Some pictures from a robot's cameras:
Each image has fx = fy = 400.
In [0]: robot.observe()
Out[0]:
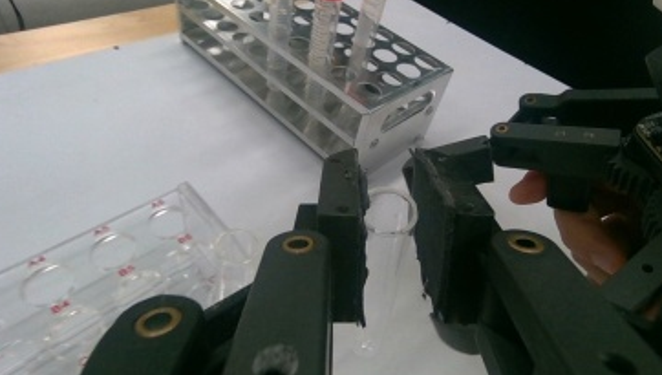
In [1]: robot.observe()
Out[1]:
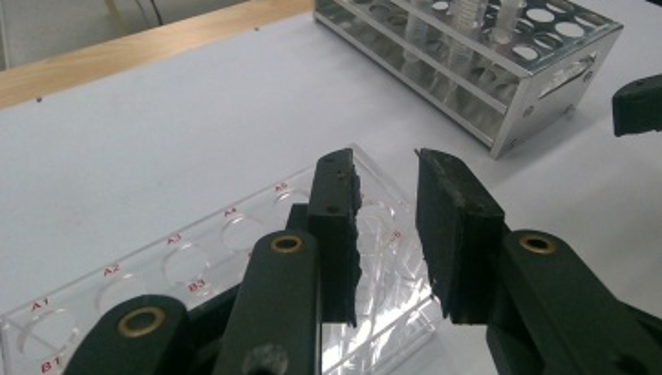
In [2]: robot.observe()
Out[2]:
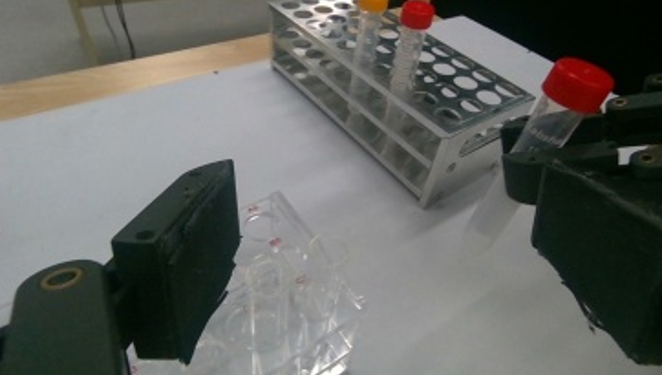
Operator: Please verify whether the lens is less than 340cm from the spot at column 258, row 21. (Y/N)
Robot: Y
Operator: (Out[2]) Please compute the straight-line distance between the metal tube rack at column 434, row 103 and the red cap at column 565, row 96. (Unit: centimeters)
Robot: 15.5cm
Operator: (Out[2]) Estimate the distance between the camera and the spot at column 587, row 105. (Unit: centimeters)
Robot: 13.2cm
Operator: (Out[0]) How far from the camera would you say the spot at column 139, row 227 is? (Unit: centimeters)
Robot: 17.3cm
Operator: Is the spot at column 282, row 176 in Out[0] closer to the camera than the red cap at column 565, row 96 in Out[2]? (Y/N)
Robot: N
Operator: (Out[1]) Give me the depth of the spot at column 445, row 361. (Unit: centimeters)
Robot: 19.4cm
